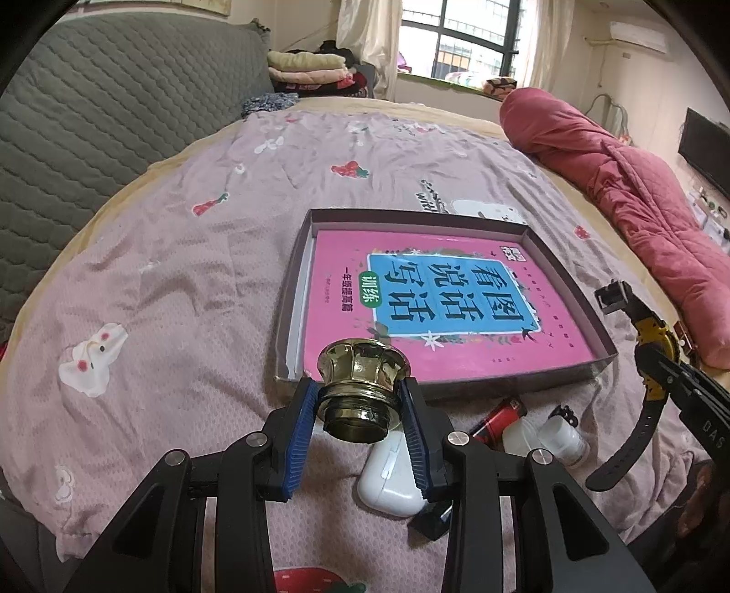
The surface at (257,236) is further than the pink book near (438,300) by how much?
Answer:
5.3 cm
Which object has the greater depth, the gold metal knob near (363,381) or the small white bottle near (561,440)?
Answer:
the small white bottle
Can you tell how far the red lighter near (500,418) is from the camera?
Answer:
18.8 cm
Given the surface at (403,332) and the white earbud case near (388,479), return the one farther from the camera.
Answer:
the surface at (403,332)
How much further from the camera does the surface at (320,236) appear to be than the surface at (559,340)?
Answer:
8.9 cm
Distance from camera: which is greater, the surface at (169,260) or the surface at (313,360)?
Answer:
the surface at (169,260)
How far does the camera sit from the shallow cardboard box near (292,291)?
Answer:
23.2 cm
Estimate, in the real 3D scene, the distance from the surface at (403,332) to the surface at (257,236).
Answer:
20.7 cm
